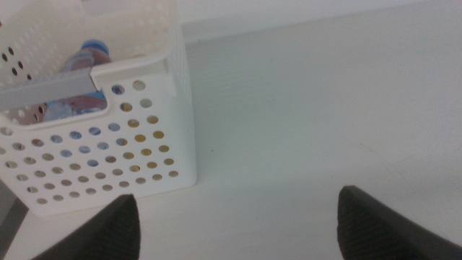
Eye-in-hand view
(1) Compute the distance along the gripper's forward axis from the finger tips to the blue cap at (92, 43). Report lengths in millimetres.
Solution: 357 mm.
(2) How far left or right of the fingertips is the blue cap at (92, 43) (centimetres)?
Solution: Left by 19.2 cm.
